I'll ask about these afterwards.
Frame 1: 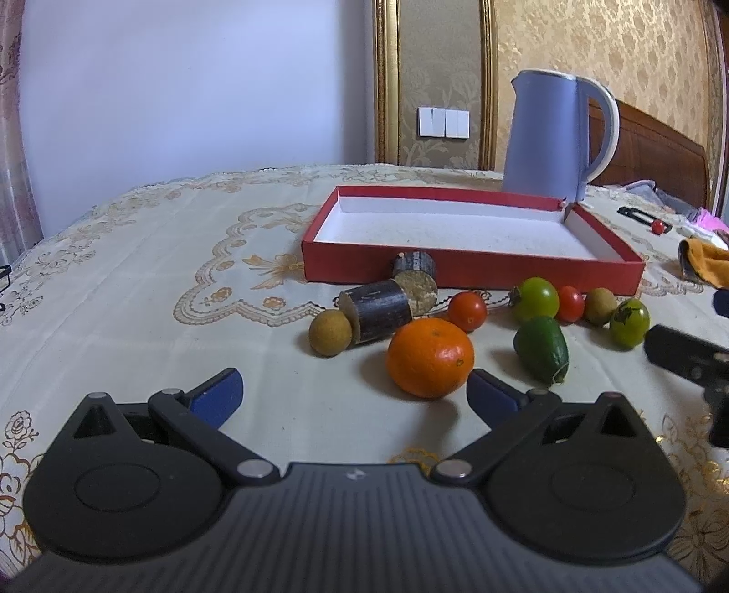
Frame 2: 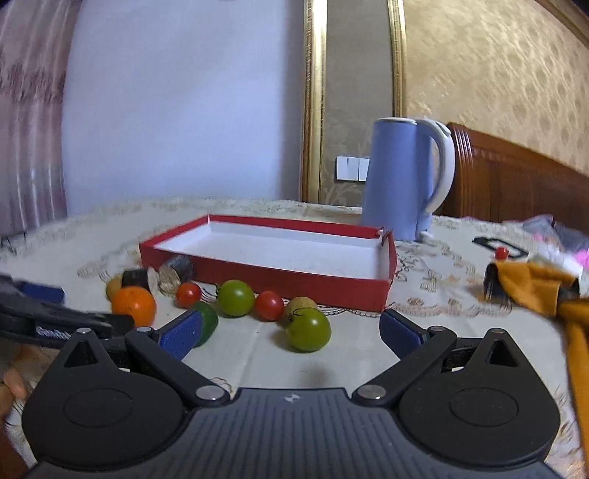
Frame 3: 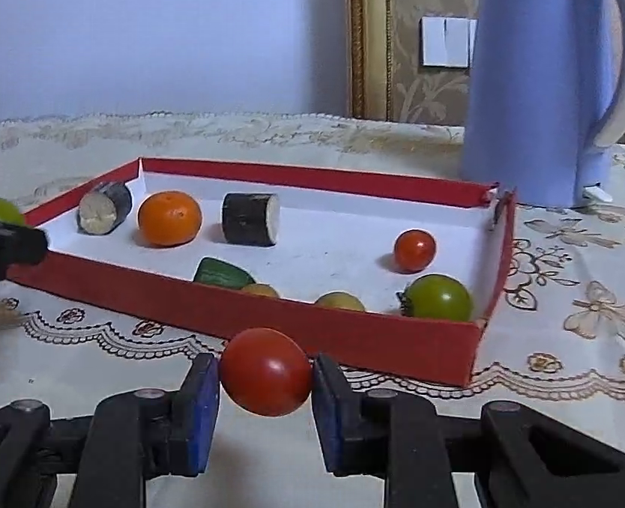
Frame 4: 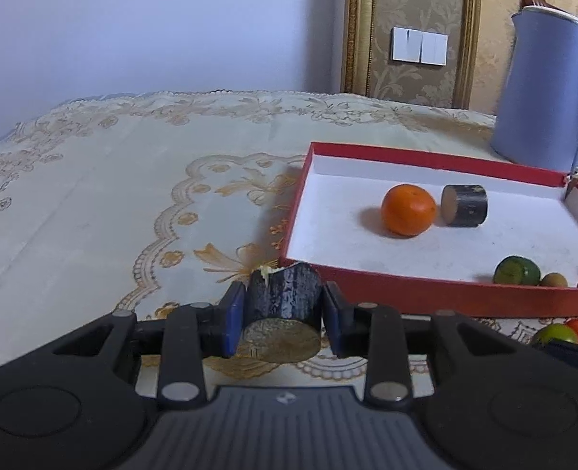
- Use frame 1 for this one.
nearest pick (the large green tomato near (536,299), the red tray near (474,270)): large green tomato
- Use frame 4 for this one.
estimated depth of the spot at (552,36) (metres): 0.31
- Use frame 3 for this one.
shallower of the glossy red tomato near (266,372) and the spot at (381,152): glossy red tomato near (266,372)
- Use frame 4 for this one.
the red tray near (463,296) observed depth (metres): 0.19
